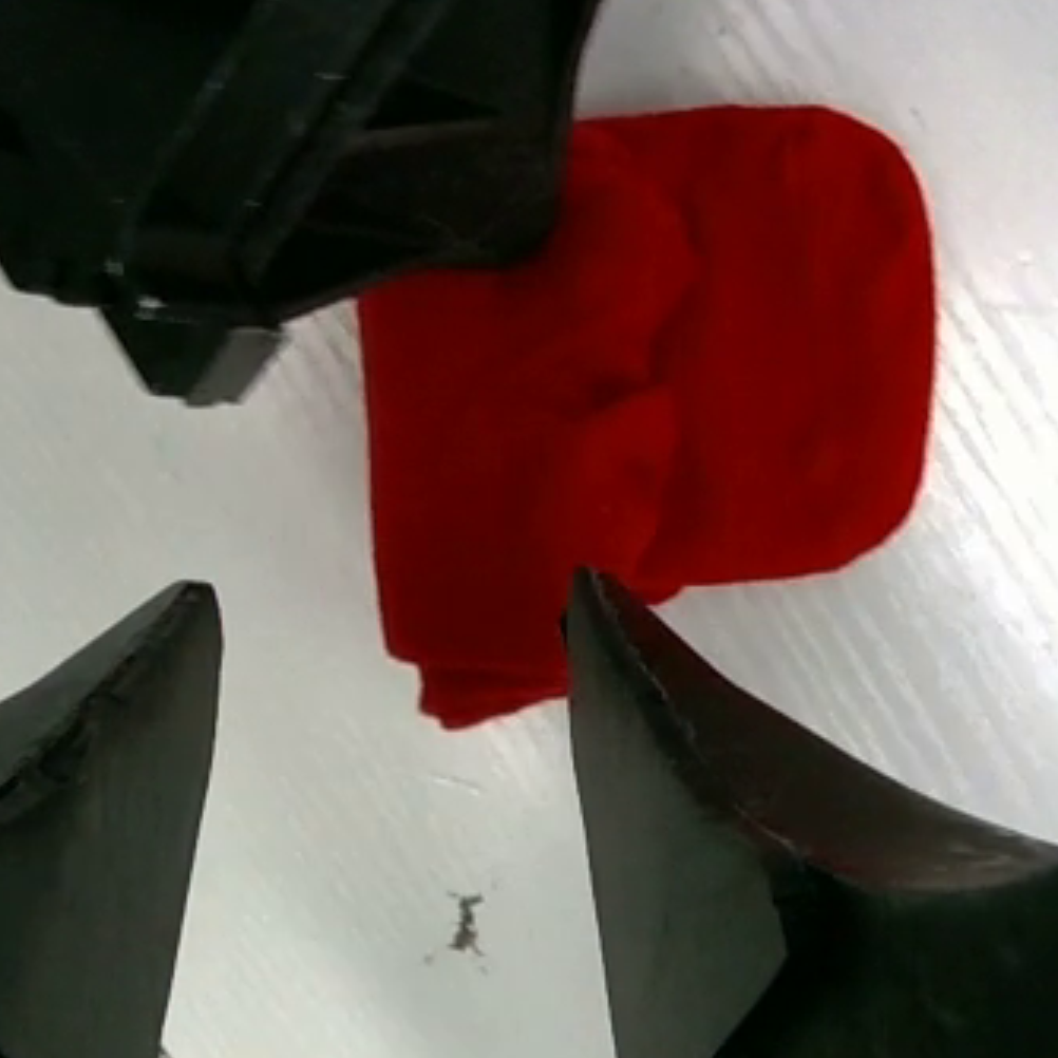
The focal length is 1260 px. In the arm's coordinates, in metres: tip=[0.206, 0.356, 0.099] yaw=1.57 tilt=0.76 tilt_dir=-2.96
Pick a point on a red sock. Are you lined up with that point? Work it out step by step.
Red sock: at (669, 403)
Spot straight below the gripper: (439, 547)
Gap right in the image ≈ 0.033 m
Gap up in the image ≈ 0.019 m
Image right, in the arm's axes = (cos(yaw), sin(yaw)) = (cos(1.57), sin(1.57)) = (0.001, 1.000)
Image up, in the arm's axes = (-sin(yaw), cos(yaw)) = (-1.000, 0.001)
Move = gap right × image right + gap up × image up = 0.033 × (0.001, 1.000) + 0.019 × (-1.000, 0.001) = (-0.019, 0.033) m
New position = tip + move = (0.206, 0.356) + (-0.019, 0.033) = (0.187, 0.389) m
Length of the move = √((-0.019)² + 0.033²) = 0.038 m
Lined up (within 0.02 m)? 0.038 ≥ 0.02, so no
